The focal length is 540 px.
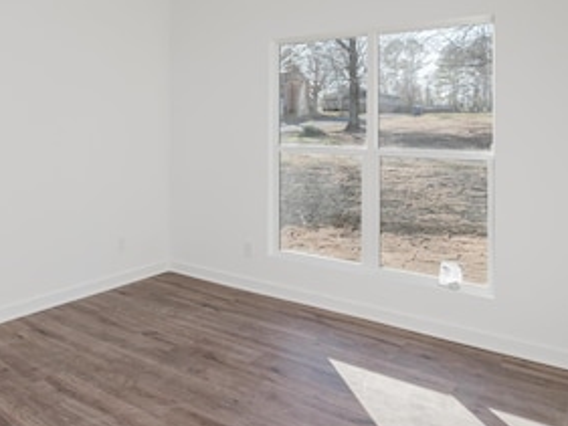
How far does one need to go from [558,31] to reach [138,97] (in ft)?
9.61

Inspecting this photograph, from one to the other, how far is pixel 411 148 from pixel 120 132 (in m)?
2.20

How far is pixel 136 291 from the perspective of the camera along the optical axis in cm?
423

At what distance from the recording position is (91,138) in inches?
155

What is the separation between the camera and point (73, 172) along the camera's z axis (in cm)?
381

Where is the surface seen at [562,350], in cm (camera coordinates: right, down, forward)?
(146, 71, 357)

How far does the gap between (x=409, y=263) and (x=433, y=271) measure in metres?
0.15

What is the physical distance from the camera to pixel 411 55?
152 inches

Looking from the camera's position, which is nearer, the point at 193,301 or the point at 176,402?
the point at 176,402

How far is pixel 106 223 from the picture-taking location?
13.7 ft

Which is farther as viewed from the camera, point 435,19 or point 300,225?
point 300,225

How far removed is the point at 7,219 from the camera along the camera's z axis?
333cm

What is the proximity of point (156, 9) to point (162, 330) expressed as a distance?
274 centimetres

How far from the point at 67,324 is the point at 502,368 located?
2.56 metres

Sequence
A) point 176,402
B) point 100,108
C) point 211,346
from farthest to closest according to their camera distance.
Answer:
point 100,108 → point 211,346 → point 176,402

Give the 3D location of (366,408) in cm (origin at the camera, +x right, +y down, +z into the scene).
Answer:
(34, 89, 286)

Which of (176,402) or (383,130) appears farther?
(383,130)

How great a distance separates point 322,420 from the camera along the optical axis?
8.86 feet

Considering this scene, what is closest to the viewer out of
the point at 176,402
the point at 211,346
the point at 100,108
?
the point at 176,402

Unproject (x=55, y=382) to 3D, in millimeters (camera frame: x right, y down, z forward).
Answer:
(-1186, 873, 2729)

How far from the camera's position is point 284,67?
433 centimetres

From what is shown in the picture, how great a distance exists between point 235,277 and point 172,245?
72 cm

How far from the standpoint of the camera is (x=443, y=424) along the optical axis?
2797 mm
